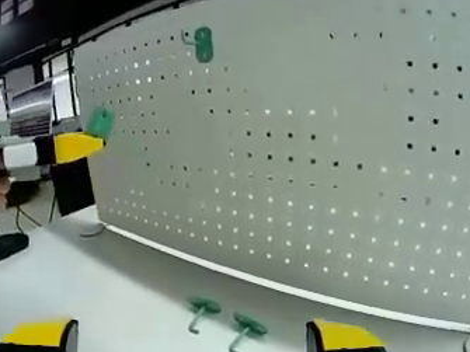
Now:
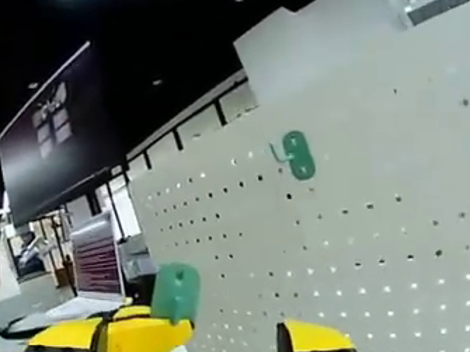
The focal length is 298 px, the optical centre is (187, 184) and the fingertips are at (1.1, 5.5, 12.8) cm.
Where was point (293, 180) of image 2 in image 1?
[196, 61]
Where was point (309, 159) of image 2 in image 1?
[210, 48]
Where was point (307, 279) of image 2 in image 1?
[209, 158]
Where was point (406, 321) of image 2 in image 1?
[291, 212]
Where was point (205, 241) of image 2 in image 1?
[125, 102]
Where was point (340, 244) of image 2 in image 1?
[239, 132]
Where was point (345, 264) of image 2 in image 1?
[242, 151]
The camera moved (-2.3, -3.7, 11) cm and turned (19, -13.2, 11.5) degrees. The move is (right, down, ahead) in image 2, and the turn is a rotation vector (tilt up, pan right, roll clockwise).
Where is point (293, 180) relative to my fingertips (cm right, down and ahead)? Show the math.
In image 1: (196, 61)
Lens distortion: too large to triangulate
Depth ≈ 26.3 cm
Right of the camera ≈ 9.9 cm
Down from the camera ≈ -0.4 cm
From the fingertips = (right, down, depth) - fingertips = (9.9, -0.4, 26.3) - (1.1, 5.5, 12.8) = (8.8, -5.9, 13.5) cm
Would closing now pinch that exact spot? no
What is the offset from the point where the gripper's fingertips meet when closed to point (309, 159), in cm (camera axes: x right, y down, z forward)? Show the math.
In image 1: (210, 48)
Lens distortion: too large to triangulate
Depth ≈ 24.7 cm
Right of the camera ≈ 10.8 cm
Down from the camera ≈ -2.3 cm
From the fingertips = (right, down, depth) - fingertips = (10.8, -2.3, 24.7) - (1.1, 5.5, 12.8) = (9.7, -7.8, 11.9) cm
Would closing now pinch that exact spot? no
